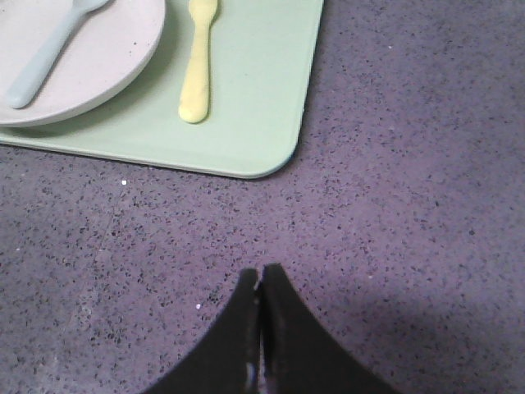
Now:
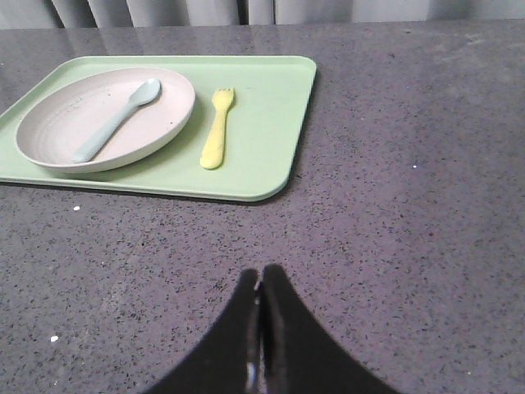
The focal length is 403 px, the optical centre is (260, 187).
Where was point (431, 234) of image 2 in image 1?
[471, 232]
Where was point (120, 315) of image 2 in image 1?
[94, 335]
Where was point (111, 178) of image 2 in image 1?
[62, 131]
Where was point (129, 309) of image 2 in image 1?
[104, 328]
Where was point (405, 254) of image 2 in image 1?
[440, 261]
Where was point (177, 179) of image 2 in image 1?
[151, 135]
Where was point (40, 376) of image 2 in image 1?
out of view
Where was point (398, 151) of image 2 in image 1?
[435, 103]
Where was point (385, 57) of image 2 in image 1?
out of view
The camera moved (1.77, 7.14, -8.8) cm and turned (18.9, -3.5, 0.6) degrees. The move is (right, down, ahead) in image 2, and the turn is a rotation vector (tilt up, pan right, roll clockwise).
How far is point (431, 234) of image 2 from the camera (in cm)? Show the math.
In image 1: (471, 232)
Lens distortion: small
With the camera's turn undone = (471, 232) rotated by (-18.9, 3.5, -0.6) degrees = (528, 379)
Shift in y = 379 − 234 = 145 px
Pixels from centre = 379 − 187 = 192 px
Depth = (focal length × move down − pixels from centre × move ahead) ÷ shift = (403 × 7.14 − 192 × (-8.8)) ÷ 145 = (2877.42 − (-1689.6)) ÷ 145 = 4567.02 ÷ 145 = 31.5 cm
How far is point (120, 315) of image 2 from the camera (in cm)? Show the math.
In image 1: (94, 335)
Lens distortion: small
With the camera's turn undone = (94, 335) rotated by (-18.9, 3.5, -0.6) degrees = (94, 509)
Shift in y = 509 − 315 = 194 px
Pixels from centre = 509 − 187 = 322 px
Depth = (focal length × move down − pixels from centre × move ahead) ÷ shift = (403 × 7.14 − 322 × (-8.8)) ÷ 194 = (2877.42 − (-2833.6)) ÷ 194 = 5711.02 ÷ 194 = 29.4 cm
